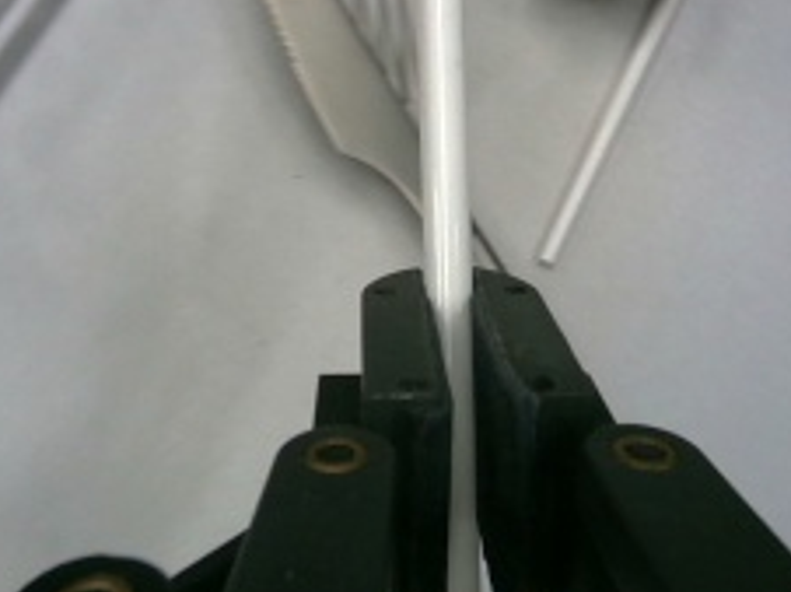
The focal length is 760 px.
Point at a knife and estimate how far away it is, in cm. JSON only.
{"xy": [362, 113], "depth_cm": 19.0}
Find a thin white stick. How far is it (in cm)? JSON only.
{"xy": [666, 5], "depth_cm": 22.4}
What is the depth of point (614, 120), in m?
0.210
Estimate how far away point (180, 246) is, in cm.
19.3
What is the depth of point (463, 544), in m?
0.093
